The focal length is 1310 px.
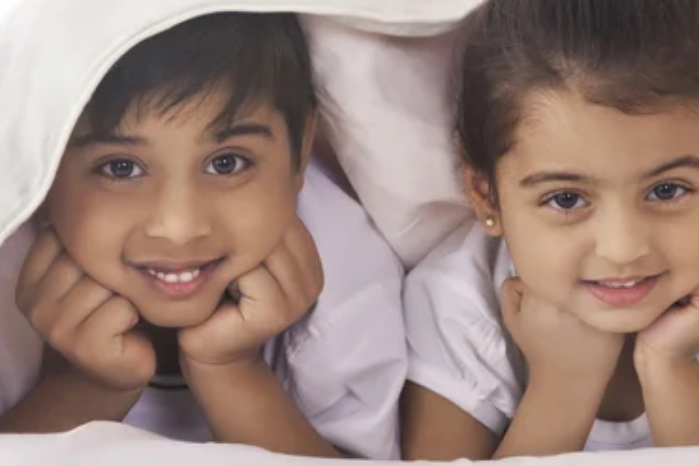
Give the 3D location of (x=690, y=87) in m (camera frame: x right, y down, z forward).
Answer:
(0.24, -0.10, 0.90)

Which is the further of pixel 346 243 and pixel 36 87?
pixel 346 243

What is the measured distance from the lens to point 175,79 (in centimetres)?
91

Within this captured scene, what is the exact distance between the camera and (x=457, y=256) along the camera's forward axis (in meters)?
1.05

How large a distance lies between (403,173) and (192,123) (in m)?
0.19

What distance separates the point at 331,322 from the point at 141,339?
0.15 m

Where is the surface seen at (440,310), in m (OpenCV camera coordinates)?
(0.07, 0.06, 1.03)

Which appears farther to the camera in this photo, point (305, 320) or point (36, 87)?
point (305, 320)

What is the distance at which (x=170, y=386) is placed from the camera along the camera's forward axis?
42.3 inches

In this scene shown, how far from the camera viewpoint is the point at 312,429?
1008 mm

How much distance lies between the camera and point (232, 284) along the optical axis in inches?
38.0

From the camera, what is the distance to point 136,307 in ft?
3.12

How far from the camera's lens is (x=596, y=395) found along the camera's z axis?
971 millimetres

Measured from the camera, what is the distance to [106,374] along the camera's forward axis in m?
0.96

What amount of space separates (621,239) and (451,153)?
179 millimetres

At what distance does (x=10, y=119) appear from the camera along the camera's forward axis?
2.84 ft

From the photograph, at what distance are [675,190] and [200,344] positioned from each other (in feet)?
1.18

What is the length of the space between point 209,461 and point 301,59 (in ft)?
1.17

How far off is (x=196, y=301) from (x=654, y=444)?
36 centimetres

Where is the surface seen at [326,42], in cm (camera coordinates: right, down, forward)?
(-2, -14, 98)
